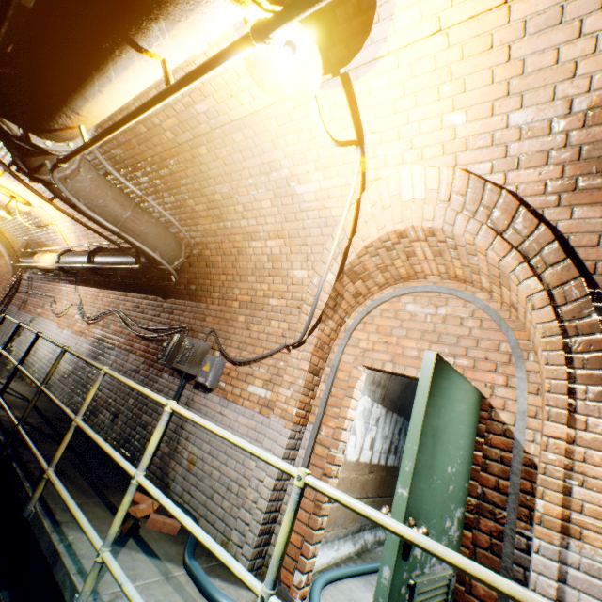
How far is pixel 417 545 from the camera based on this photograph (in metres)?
1.15

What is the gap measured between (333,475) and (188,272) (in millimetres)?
3709

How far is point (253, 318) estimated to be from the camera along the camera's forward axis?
4051 mm

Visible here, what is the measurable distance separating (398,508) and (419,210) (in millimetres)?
2104

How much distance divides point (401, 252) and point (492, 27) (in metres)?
1.63

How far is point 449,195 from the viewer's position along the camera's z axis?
7.68 ft

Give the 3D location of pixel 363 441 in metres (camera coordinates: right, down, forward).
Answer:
(0.87, 1.95, 4.16)

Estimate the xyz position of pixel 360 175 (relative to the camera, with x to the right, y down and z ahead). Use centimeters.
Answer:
(54, -114, 273)

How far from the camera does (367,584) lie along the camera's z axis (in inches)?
130

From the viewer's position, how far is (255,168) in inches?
131

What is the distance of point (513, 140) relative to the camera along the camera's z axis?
203 centimetres

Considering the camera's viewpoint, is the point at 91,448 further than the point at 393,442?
No

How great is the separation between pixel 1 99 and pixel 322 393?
11.2 ft

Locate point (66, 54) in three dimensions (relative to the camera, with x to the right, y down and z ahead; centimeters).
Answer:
(-103, -108, 132)

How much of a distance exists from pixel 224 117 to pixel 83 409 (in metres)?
3.11

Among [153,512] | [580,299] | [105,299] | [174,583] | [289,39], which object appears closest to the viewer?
[289,39]

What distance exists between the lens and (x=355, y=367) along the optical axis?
3.22 metres

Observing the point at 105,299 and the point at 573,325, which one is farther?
the point at 105,299

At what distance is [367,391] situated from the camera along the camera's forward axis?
4.14 meters

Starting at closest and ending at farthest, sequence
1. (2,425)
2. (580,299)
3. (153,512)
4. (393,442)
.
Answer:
(580,299), (153,512), (2,425), (393,442)

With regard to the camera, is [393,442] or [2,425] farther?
[393,442]

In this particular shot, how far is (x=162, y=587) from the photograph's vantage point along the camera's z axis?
2.22 metres

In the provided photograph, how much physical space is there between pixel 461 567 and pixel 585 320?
1828 millimetres
